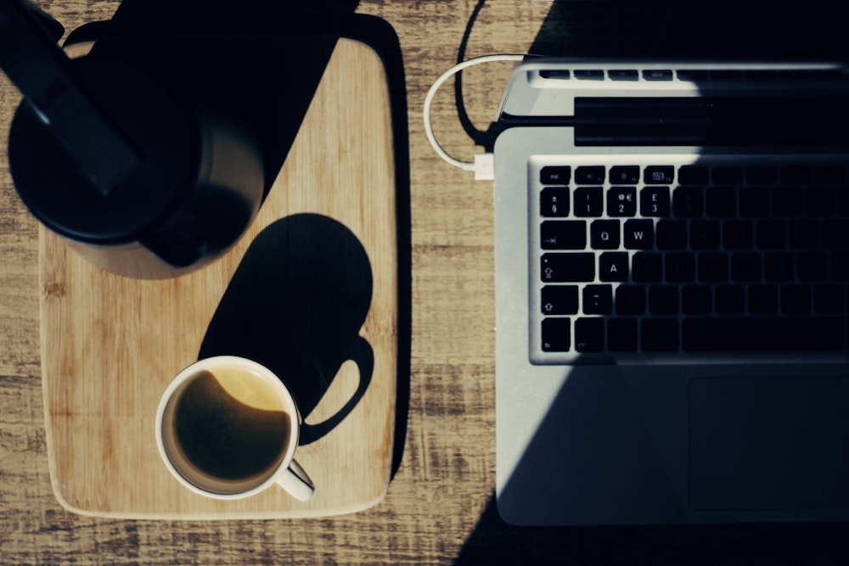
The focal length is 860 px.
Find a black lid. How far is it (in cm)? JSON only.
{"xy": [76, 183], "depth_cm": 38.5}
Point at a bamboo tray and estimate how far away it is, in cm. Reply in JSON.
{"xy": [193, 321], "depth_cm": 47.8}
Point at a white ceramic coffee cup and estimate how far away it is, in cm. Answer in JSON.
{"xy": [231, 430], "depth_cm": 47.8}
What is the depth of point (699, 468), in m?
0.489
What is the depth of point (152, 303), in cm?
47.8
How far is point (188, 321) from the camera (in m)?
0.478
